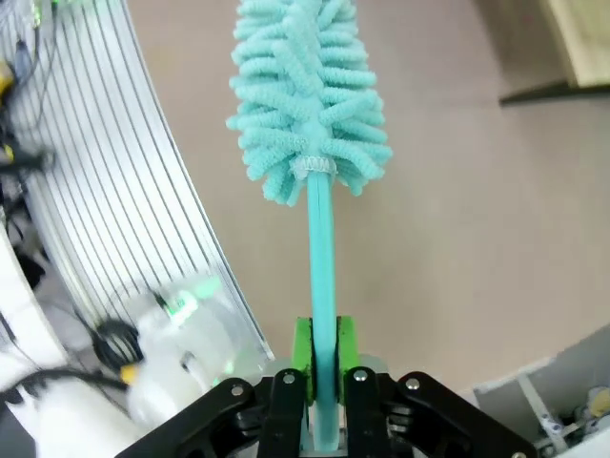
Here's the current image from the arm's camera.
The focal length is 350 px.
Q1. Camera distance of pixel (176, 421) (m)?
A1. 0.086 metres

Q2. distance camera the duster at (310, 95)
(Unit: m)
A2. 0.125 metres

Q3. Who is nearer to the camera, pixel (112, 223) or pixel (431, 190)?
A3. pixel (431, 190)

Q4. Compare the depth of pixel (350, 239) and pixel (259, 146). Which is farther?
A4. pixel (350, 239)

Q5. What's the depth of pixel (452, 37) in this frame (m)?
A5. 0.328 metres

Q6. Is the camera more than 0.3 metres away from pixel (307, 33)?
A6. nope

